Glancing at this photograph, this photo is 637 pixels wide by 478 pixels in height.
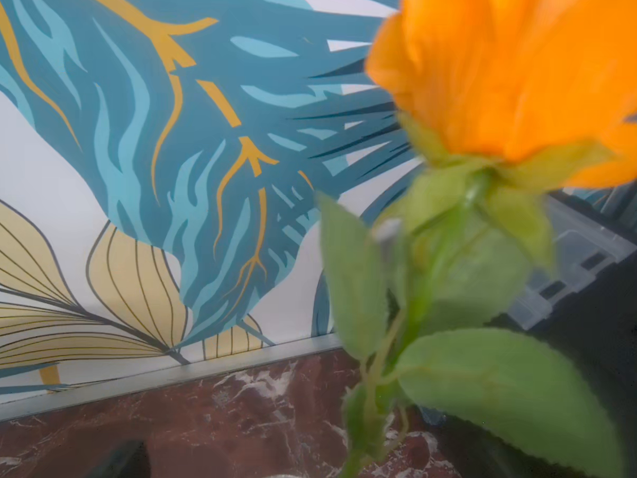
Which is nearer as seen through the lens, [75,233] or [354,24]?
[354,24]

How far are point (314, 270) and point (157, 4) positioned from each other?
262 mm

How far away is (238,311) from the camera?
0.412 m

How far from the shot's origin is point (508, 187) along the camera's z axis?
89 mm

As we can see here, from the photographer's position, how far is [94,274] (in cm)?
33.6

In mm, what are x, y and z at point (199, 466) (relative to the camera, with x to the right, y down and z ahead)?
(-122, 217, 351)

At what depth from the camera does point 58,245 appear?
308 mm

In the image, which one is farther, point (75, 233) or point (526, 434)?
point (75, 233)

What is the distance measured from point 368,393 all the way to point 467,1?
3.90 inches

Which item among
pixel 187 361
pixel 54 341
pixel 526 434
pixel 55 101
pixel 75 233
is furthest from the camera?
pixel 187 361

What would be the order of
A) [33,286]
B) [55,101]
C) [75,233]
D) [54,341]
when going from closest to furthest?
[55,101], [75,233], [33,286], [54,341]

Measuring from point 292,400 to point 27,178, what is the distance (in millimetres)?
317

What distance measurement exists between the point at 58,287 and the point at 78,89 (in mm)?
191

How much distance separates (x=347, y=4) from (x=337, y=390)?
34.6cm

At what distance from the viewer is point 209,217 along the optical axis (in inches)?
12.86

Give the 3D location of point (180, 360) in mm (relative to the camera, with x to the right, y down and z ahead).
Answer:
(-177, 145, 443)

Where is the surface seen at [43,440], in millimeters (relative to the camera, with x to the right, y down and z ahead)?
(-304, 207, 372)

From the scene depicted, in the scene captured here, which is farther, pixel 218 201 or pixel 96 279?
pixel 96 279

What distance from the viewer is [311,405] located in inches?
15.43

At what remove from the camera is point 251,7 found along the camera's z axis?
23.7 centimetres

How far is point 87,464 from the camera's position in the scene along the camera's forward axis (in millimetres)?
355

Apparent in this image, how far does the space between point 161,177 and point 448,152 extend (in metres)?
0.260

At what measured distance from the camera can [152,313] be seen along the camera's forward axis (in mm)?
383
